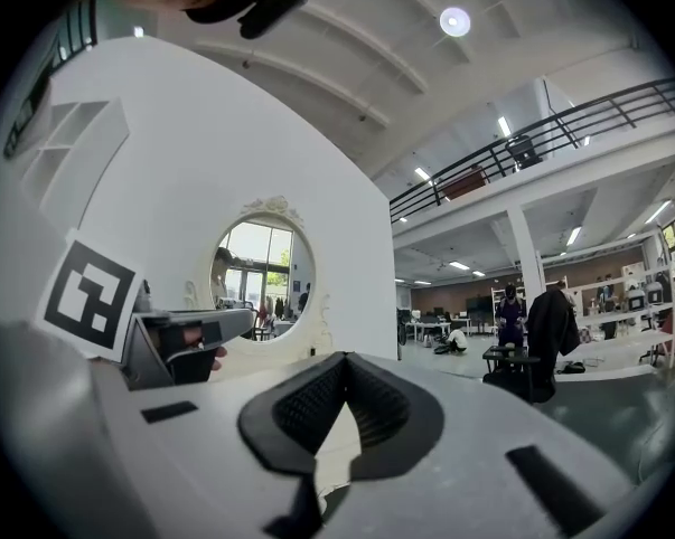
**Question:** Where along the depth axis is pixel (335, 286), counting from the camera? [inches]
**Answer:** Roughly 34.3 inches from the viewpoint.

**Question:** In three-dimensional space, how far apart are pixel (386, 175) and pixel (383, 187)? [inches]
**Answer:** They're about 19.3 inches apart.

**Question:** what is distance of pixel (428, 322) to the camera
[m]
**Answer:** Looks like 5.194 metres.

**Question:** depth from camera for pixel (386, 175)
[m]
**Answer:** Around 4.599 metres.

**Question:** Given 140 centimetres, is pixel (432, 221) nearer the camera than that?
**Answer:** No.

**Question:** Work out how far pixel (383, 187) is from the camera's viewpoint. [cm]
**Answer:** 505.0 centimetres, roughly.

